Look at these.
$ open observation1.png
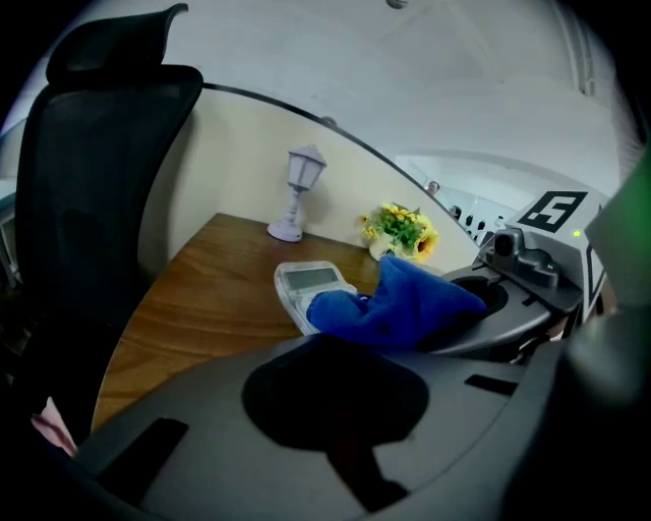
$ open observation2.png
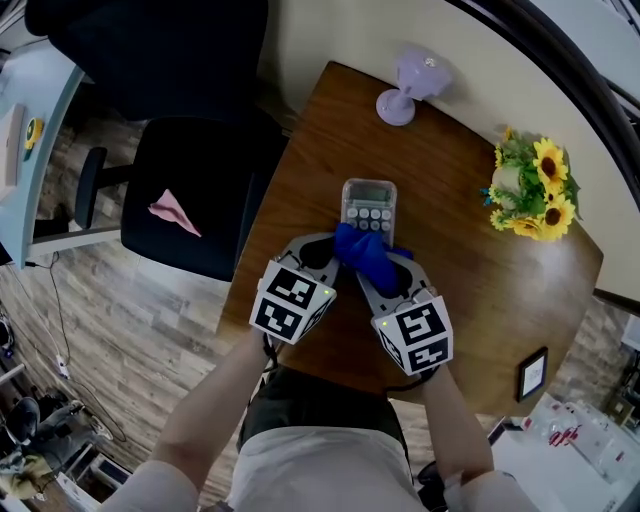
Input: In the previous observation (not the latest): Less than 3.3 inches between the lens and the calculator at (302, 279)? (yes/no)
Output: No.
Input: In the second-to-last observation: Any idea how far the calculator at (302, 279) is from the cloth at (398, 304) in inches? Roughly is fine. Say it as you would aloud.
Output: Five inches.
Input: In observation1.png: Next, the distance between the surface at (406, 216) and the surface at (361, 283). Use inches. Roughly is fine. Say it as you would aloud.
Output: Ten inches.
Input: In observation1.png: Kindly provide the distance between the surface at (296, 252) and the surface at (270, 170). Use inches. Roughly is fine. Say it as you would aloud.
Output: Eight inches.
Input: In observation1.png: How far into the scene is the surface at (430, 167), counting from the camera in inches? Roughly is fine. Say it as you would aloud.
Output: One hundred twenty-three inches.
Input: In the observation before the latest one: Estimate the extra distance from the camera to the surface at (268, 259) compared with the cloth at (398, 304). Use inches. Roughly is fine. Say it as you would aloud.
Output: Six inches.
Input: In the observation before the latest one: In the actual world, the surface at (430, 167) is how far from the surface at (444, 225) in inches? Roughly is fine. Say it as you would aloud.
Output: One hundred fifty-four inches.
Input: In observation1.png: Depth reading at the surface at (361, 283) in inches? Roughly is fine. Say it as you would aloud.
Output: Eleven inches.
